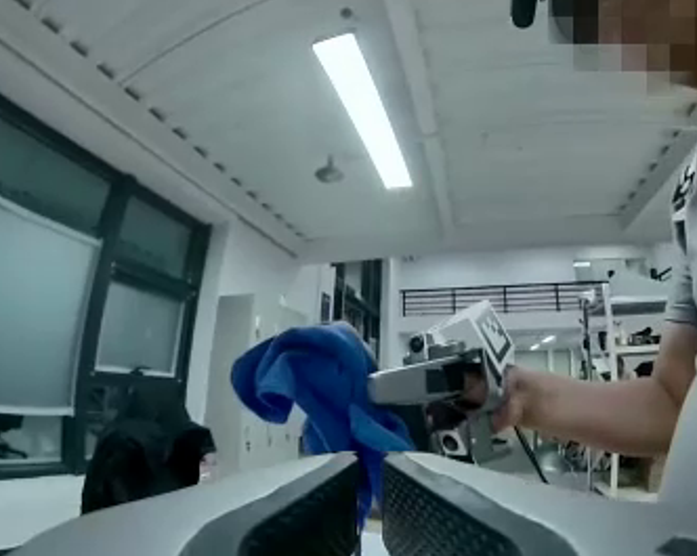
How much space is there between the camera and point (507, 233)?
3.322 meters

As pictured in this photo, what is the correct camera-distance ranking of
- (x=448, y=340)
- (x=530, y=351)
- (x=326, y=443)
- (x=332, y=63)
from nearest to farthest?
(x=326, y=443), (x=448, y=340), (x=332, y=63), (x=530, y=351)

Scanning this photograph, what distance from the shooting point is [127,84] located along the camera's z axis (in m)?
1.827

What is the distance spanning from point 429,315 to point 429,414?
7940 mm

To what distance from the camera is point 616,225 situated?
2830mm

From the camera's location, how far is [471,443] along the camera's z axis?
257 millimetres

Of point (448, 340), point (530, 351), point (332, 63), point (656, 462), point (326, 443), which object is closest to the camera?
point (326, 443)

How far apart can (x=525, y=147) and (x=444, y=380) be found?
2613 mm

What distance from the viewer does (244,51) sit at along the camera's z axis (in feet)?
5.430

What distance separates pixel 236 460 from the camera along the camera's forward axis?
223.7 cm

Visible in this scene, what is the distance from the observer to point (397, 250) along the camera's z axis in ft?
12.375

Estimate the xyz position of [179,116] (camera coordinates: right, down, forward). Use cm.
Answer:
(-128.5, -122.7, 215.8)

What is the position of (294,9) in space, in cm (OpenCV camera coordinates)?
(-30.2, -140.8, 139.9)

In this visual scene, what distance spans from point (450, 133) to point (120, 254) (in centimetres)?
274.0

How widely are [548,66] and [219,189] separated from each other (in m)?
2.764

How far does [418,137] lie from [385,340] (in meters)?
6.038

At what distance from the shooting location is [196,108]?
2.095m

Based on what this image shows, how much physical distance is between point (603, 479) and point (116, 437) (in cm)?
368.3

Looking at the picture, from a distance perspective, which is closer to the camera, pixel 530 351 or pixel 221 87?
pixel 221 87

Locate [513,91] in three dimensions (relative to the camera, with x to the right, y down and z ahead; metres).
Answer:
(1.032, -1.224, 1.735)

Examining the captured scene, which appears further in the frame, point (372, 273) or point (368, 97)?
point (372, 273)

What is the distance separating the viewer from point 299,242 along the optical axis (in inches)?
164.14

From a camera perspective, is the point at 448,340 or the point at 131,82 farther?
the point at 131,82
